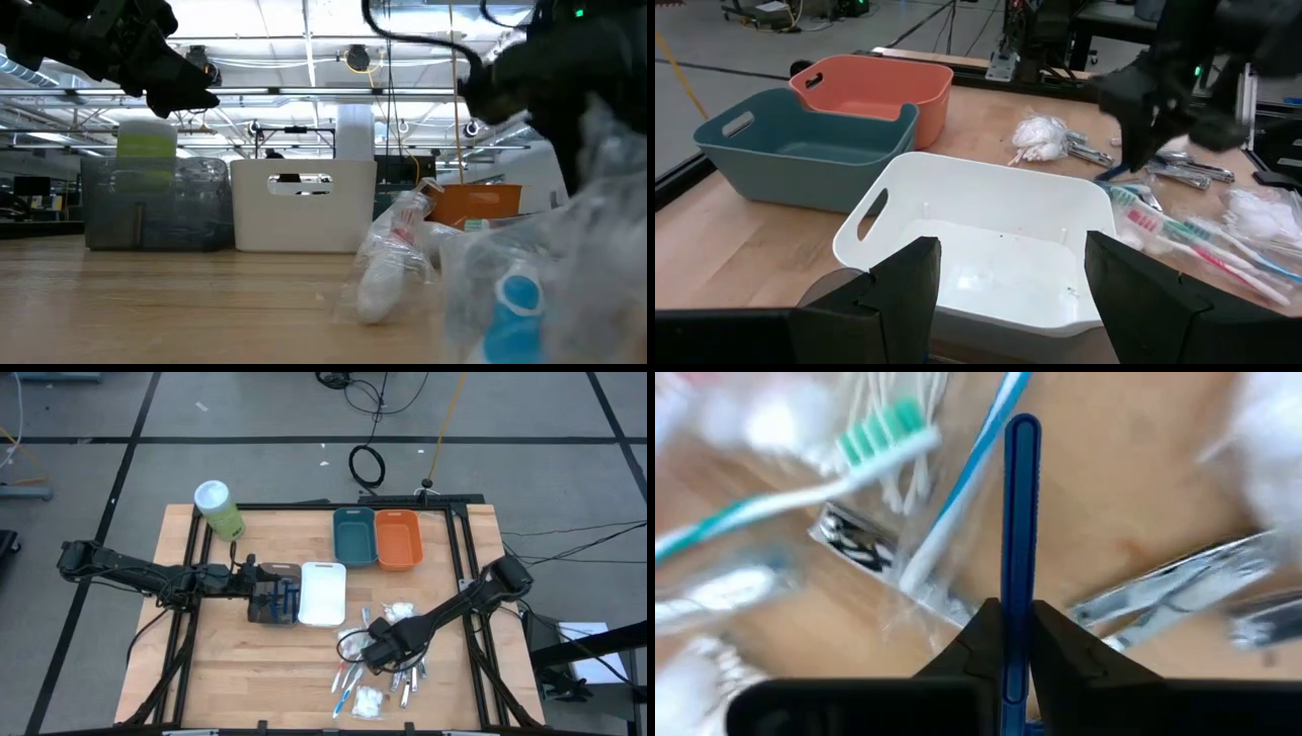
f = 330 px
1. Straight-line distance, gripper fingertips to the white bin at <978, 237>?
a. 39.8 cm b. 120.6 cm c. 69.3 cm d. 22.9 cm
d
